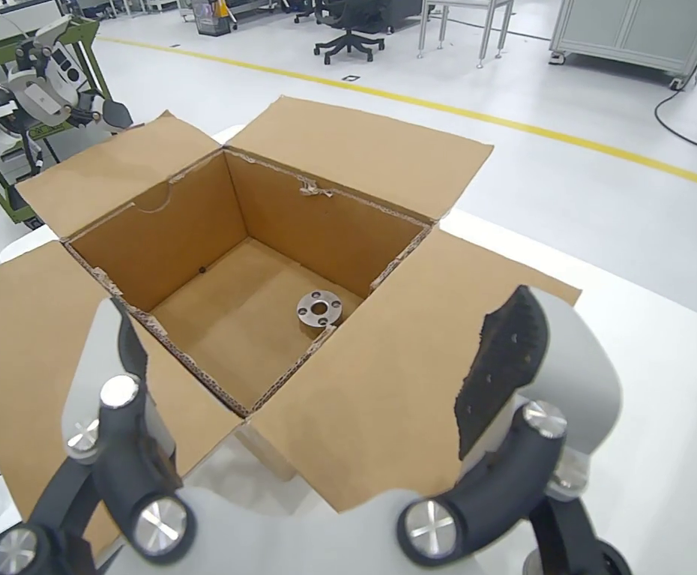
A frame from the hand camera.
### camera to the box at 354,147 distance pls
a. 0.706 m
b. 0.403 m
b

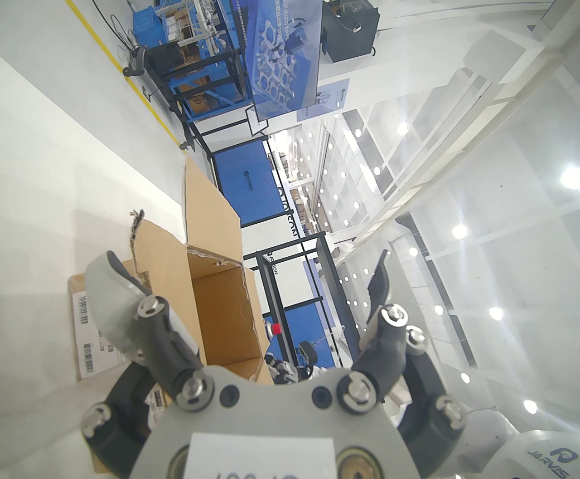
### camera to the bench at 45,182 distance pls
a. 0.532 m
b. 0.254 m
b

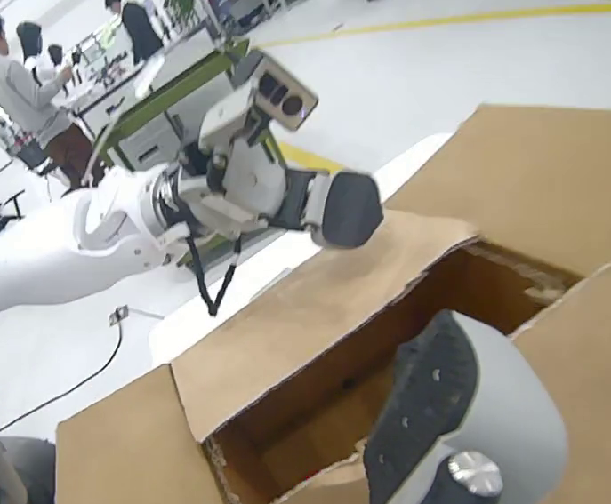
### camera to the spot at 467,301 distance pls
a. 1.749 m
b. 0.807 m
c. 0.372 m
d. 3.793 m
c

